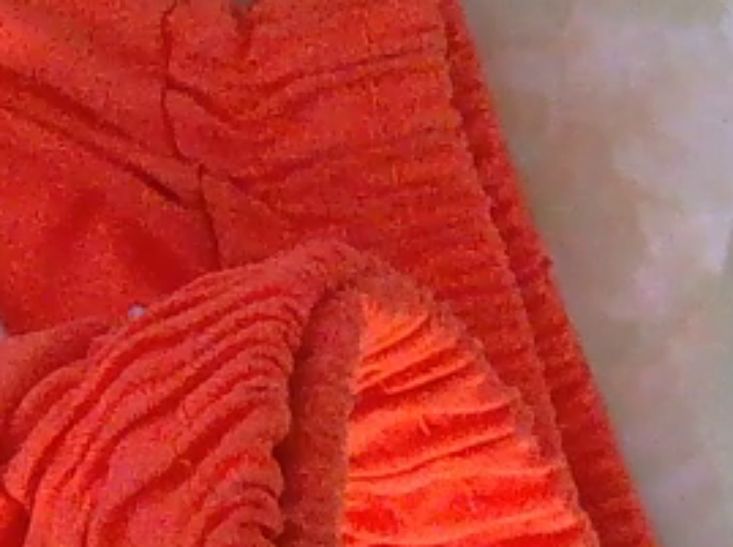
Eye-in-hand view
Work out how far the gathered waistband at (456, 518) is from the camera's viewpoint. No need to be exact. Close to 140 millimeters.
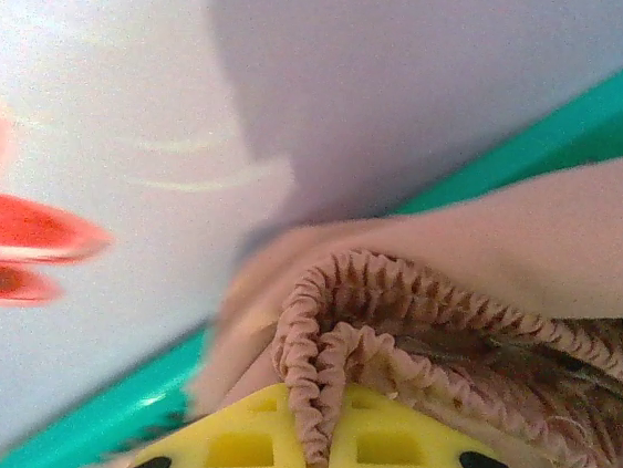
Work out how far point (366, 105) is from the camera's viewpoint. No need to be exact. Close to 122 millimeters.
